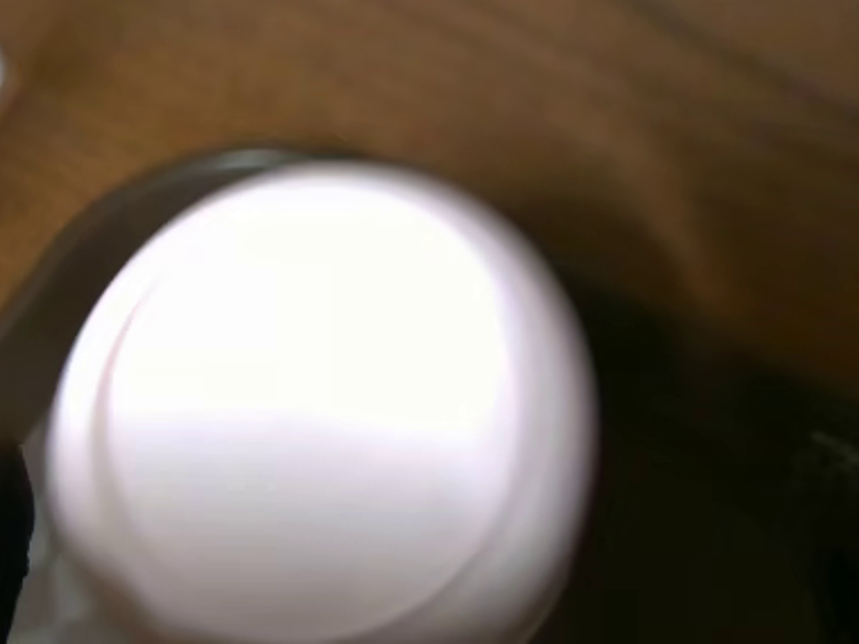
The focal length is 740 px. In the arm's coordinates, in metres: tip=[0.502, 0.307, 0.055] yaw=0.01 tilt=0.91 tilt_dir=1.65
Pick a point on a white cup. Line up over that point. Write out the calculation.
White cup: at (309, 393)
Spot straight below the gripper: (413, 502)
Offset right in the picture ≈ -0.009 m
Offset up in the picture ≈ 0.008 m
Picture right, in the arm's axes = (cos(yaw), sin(yaw)) = (cos(0.01), sin(0.01)) = (1.000, 0.010)
Picture up, in the arm's axes = (-sin(yaw), cos(yaw)) = (-0.010, 1.000)
Move = offset right × picture right + offset up × picture up = -0.009 × (1.000, 0.010) + 0.008 × (-0.010, 1.000) = (-0.009, 0.008) m
Goal = tip + move = (0.502, 0.307) + (-0.009, 0.008) = (0.493, 0.315) m
Length of the move = √((-0.009)² + 0.008²) = 0.012 m
Lined up before moving (within 0.02 m)? 0.012 < 0.02, so yes
